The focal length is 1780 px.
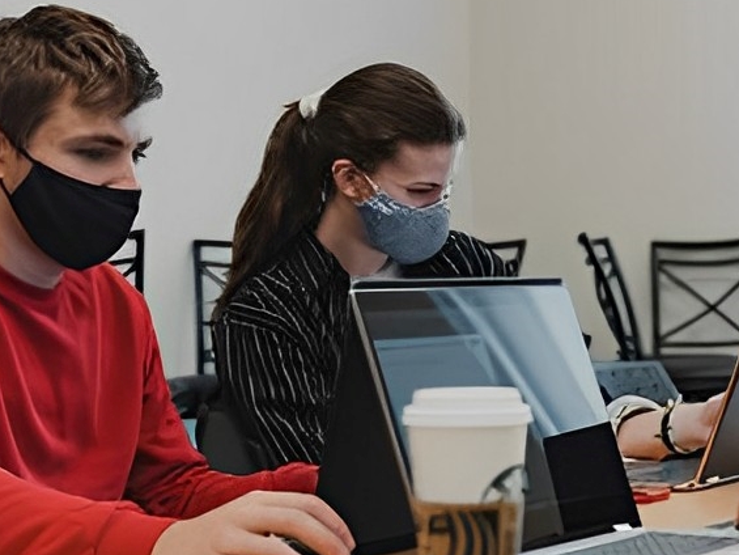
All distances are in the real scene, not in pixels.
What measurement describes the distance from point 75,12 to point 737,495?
2.98ft

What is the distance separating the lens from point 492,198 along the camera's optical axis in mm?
7361

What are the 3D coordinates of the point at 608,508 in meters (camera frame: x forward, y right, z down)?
(1.71, 0.23, 0.22)

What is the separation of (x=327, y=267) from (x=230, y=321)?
173 millimetres

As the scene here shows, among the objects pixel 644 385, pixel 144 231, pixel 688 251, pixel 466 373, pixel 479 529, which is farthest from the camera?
pixel 688 251

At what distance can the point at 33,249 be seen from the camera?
6.20 feet

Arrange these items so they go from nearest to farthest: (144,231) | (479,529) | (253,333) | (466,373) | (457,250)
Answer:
(479,529)
(466,373)
(253,333)
(457,250)
(144,231)

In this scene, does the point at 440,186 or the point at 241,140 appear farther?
the point at 241,140

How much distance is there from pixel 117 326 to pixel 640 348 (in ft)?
16.0

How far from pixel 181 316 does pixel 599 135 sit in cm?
228

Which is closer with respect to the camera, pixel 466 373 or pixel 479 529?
pixel 479 529

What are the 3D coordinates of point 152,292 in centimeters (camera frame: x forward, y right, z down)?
(540, -65, 4)

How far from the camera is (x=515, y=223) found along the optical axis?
287 inches

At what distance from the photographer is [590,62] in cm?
712

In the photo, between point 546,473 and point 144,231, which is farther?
point 144,231

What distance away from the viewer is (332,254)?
242cm

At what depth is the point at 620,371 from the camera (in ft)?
10.5

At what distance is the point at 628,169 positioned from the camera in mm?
7032

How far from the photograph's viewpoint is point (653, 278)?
689 cm

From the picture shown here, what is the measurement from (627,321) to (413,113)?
446 cm

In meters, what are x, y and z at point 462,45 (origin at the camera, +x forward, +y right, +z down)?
(7.33, 0.39, -0.96)

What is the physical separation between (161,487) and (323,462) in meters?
0.53

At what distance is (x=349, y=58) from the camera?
21.3 ft
